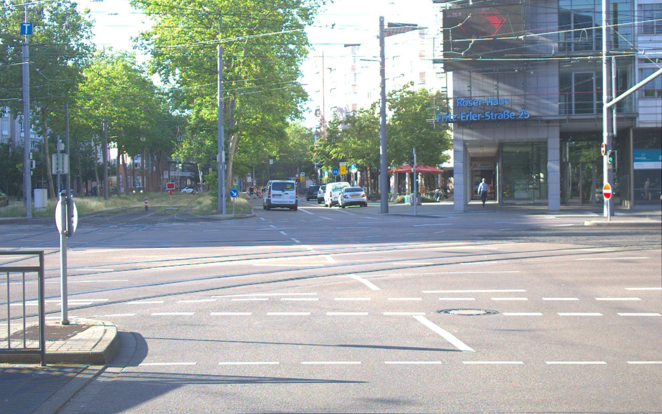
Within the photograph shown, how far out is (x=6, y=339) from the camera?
11084mm

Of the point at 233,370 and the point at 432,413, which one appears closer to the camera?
the point at 432,413

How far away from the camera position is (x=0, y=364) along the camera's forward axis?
33.2ft

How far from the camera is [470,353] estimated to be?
11.0 m

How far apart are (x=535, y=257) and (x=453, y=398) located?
16604mm

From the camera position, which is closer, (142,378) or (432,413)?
(432,413)

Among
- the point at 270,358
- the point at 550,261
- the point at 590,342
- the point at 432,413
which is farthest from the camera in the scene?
the point at 550,261

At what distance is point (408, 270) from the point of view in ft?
71.6

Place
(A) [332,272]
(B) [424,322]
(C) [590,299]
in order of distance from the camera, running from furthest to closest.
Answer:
(A) [332,272] > (C) [590,299] > (B) [424,322]

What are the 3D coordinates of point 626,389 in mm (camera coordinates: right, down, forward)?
(2291, 1426, 9101)

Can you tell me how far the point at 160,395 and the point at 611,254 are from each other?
59.5 ft

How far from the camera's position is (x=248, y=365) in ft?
33.5

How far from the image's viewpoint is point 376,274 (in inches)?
814

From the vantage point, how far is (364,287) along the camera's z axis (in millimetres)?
17851

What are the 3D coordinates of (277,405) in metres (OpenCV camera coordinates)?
(-0.36, 1.42, 8.36)

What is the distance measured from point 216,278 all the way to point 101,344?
9.63 meters

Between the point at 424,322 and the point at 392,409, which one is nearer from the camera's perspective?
the point at 392,409

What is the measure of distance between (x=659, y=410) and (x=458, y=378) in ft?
6.21

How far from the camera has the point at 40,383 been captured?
366 inches

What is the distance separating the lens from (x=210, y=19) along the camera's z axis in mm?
67065

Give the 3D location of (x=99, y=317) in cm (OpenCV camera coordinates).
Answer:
(-277, 137, 1427)

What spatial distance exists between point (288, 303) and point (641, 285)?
581 centimetres

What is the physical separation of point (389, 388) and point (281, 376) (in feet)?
3.55
